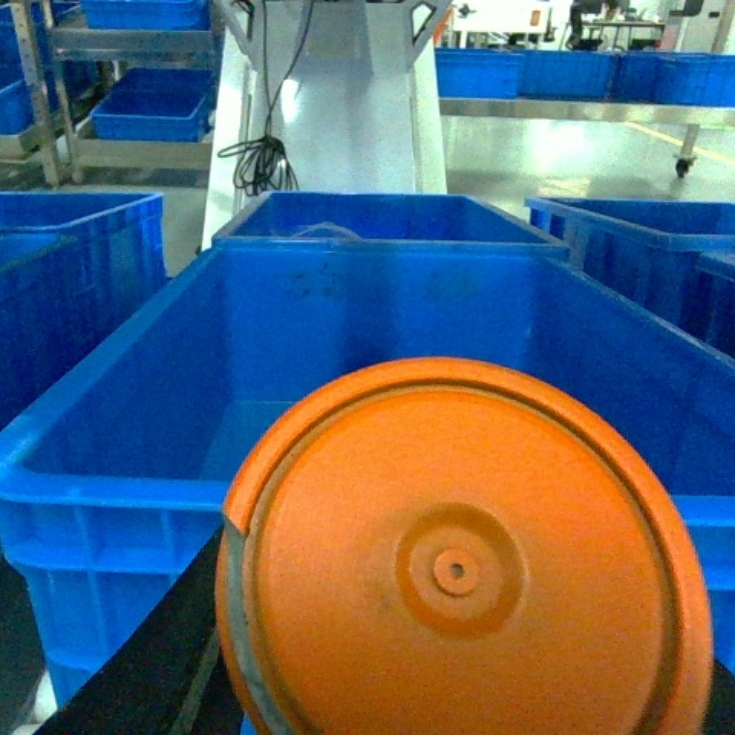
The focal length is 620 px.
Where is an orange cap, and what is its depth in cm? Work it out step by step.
Location: (455, 558)
Edges: (224, 546), (691, 546)
Span in the image = 691 - 224 = 467 px
Real span: about 4.8 cm
Distance = focal length * real span / span in the image = 620 * 4.8 / 467 = 6.4 cm
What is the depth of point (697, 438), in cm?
32.3
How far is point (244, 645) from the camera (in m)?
0.06
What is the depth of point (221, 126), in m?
1.31
